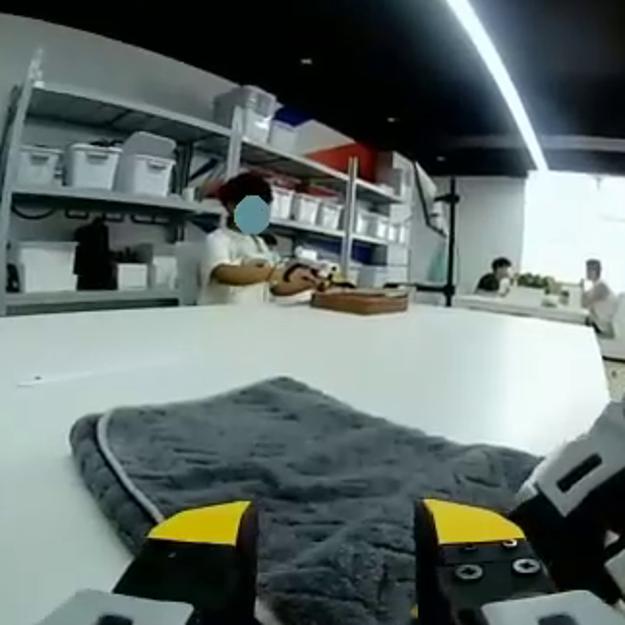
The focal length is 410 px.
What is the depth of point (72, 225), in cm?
230.1
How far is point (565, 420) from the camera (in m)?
0.406
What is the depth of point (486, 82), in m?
3.143
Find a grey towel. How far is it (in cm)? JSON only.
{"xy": [333, 475], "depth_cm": 25.4}
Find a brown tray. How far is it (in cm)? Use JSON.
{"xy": [343, 300], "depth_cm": 144.0}
